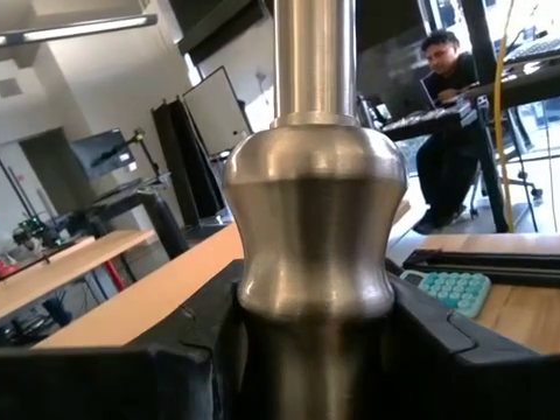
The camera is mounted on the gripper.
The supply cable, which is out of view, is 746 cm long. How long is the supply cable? 746 cm
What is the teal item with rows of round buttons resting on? It is resting on a light wooden tabletop.
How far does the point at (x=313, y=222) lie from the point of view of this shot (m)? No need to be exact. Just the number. 0.07
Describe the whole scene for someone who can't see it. A brushed metal object with a narrow upper shaft and a curvy body fills the middle of the view, with black gripper jaws on either side. Behind it is a tilted view of a room with wooden tabletops, a whiteboard, a wall-mounted screen and assorted equipment. A person in dark clothes sits at a table in the upper right.
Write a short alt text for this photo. A shiny, curved metal object held between dark gripper jaws in a tilted view of a workshop-like room.
